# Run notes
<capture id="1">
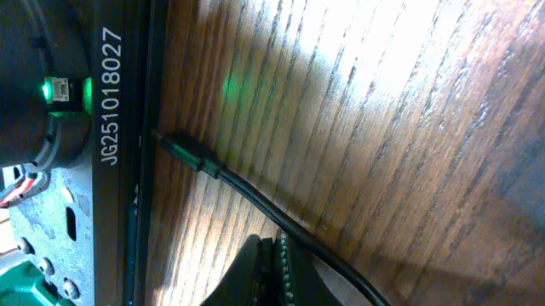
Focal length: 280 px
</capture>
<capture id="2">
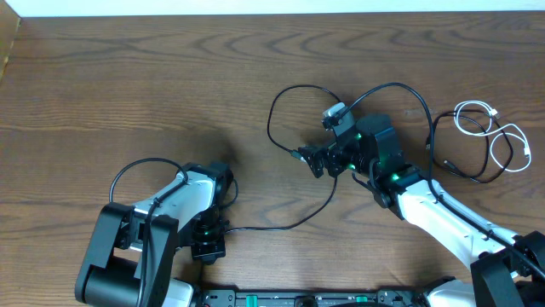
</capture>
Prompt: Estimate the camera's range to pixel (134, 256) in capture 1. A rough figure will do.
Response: roughly 0.13 meters

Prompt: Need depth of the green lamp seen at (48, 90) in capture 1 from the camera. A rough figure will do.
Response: roughly 0.08 meters

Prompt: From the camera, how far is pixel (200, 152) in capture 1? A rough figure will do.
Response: roughly 0.10 meters

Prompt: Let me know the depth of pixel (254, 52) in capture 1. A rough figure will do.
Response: roughly 0.09 meters

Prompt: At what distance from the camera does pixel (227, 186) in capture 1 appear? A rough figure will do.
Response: roughly 0.10 meters

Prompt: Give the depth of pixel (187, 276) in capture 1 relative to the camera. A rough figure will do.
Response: roughly 0.13 meters

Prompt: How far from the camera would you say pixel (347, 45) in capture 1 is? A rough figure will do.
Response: roughly 0.07 meters

